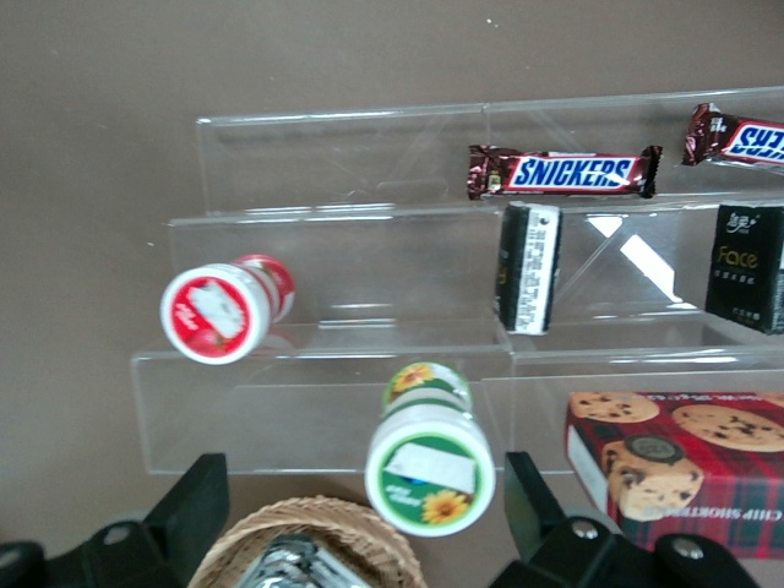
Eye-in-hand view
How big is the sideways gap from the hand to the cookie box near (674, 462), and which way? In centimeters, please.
Maybe 13 cm to the right.
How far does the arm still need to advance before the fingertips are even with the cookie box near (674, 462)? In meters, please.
0.04 m or so.
